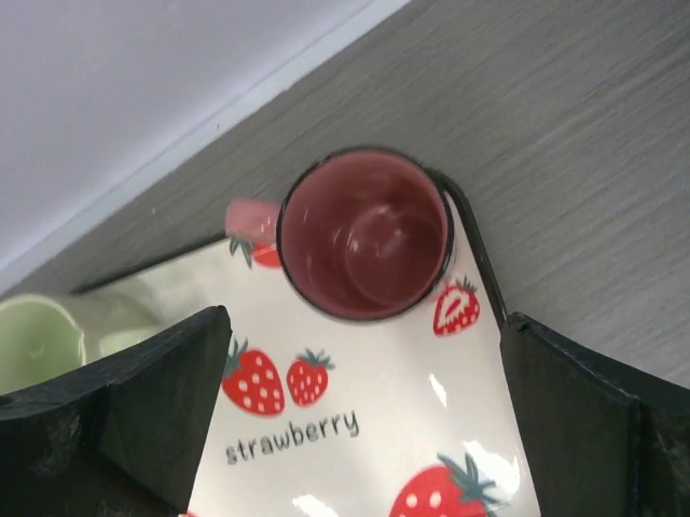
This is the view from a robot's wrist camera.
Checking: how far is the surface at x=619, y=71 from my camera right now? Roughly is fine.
~31 centimetres.
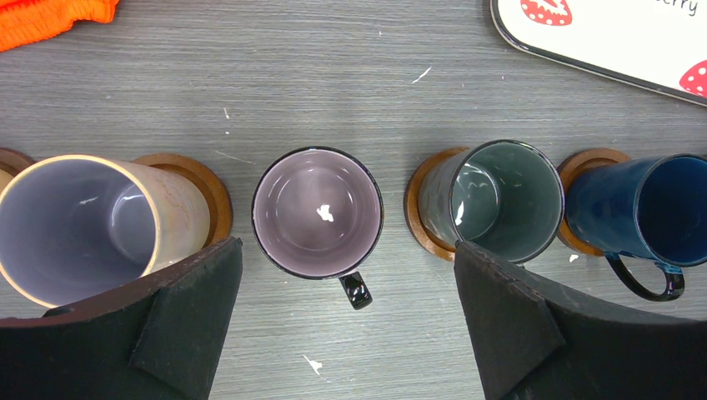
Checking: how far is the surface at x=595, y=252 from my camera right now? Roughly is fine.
~36 centimetres.
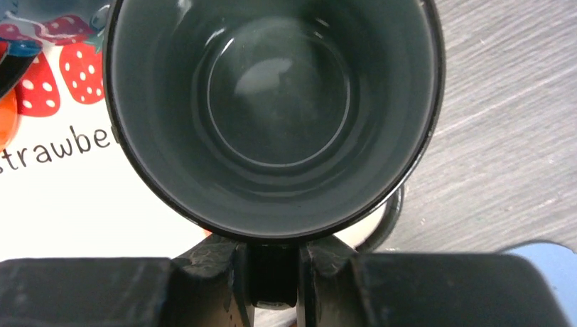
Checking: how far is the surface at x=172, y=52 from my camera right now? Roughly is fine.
~11 centimetres.
